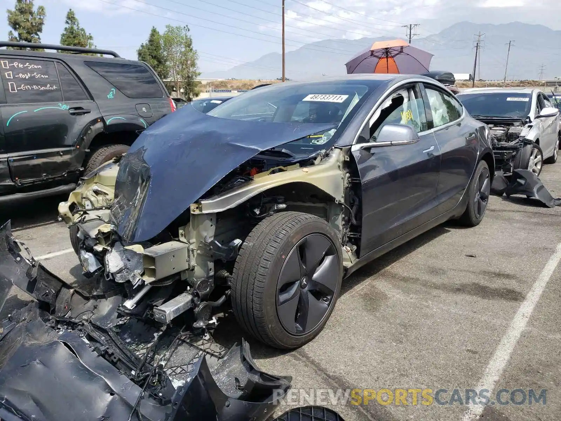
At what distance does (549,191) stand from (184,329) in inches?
277

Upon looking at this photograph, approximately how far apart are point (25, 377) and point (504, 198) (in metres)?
6.91

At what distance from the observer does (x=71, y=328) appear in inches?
91.5

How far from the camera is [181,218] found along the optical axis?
2508 millimetres

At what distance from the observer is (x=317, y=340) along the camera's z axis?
115 inches

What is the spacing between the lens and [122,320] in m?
2.57

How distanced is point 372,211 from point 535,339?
1394 millimetres

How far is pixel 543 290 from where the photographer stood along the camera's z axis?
362 centimetres

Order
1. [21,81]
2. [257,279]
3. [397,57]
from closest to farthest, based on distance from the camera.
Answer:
1. [257,279]
2. [21,81]
3. [397,57]

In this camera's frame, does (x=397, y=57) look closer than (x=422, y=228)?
No

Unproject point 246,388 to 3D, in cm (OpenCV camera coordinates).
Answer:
(-16, 83, 199)

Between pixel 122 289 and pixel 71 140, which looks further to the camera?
pixel 71 140

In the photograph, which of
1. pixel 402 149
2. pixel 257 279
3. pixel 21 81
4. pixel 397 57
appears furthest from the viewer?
pixel 397 57

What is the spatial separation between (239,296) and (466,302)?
2028mm

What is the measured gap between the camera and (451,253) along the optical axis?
4.46m

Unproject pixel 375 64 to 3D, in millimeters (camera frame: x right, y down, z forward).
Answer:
(3025, -4670, 13508)

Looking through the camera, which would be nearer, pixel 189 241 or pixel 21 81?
pixel 189 241

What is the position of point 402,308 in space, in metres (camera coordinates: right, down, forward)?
(0.96, 0.77, 3.34)

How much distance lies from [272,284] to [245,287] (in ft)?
0.52

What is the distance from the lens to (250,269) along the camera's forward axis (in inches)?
95.3

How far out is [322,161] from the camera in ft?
9.71

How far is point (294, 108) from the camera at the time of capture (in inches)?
141

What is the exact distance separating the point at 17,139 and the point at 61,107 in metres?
0.69
